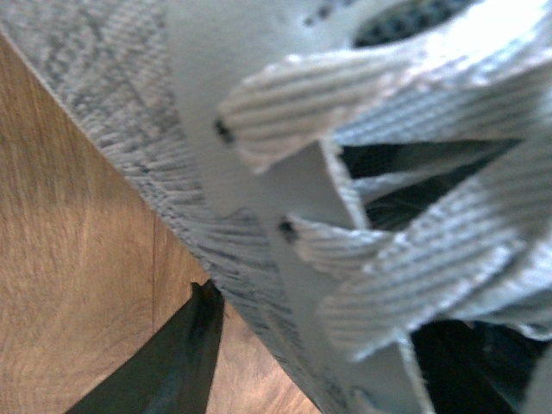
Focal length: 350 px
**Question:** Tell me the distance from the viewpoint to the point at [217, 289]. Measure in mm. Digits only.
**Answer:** 91

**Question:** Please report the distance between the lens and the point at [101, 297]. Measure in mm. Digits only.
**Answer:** 142

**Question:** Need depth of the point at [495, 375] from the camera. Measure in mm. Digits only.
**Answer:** 61

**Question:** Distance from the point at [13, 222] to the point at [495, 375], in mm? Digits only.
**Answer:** 135

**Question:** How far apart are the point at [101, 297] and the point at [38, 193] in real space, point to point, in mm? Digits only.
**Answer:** 54

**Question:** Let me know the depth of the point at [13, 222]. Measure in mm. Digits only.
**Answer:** 109

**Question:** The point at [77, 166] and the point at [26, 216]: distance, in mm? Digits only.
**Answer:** 25

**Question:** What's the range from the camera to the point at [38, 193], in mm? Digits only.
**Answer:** 107

